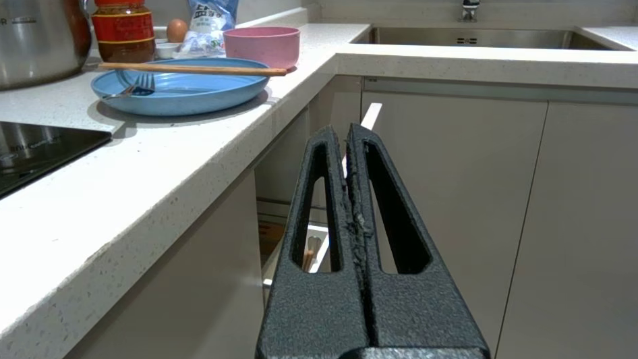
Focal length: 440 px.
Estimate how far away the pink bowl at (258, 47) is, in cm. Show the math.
Real size ≈ 10.4 cm
Edge pixels: (225, 47), (299, 47)
Apparent size = 299 - 225 = 74 px
Distance from the camera = focal length · real size / apparent size = 440 · 10.4 / 74 = 61.8 cm
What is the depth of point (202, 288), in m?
0.416
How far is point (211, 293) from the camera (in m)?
0.434
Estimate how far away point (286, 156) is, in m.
0.823
